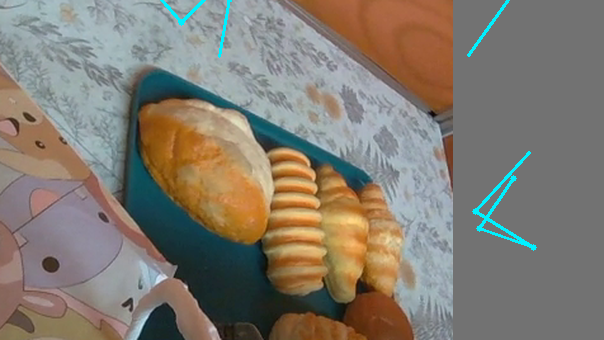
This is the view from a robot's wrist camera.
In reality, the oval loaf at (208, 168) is 3.7 inches wide.
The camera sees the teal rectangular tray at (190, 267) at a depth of 16.3 inches.
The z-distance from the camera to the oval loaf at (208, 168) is 15.5 inches.
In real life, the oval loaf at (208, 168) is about 5.5 inches long.
